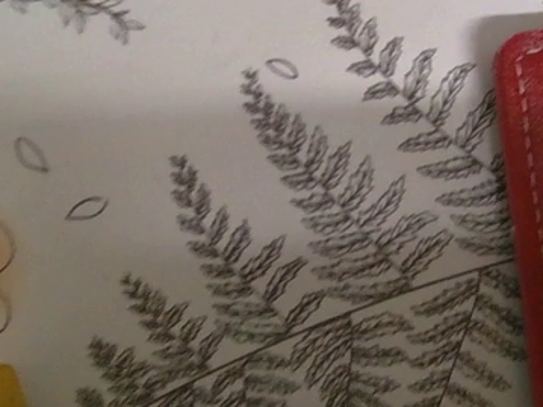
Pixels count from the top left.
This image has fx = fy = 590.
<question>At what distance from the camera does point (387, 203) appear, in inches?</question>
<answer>3.8</answer>
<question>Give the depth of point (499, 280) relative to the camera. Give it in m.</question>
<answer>0.099</answer>
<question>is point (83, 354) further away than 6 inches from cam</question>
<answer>no</answer>
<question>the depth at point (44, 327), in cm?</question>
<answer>10.0</answer>
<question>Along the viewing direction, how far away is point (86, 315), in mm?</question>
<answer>99</answer>
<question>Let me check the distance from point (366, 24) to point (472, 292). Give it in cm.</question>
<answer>4.8</answer>
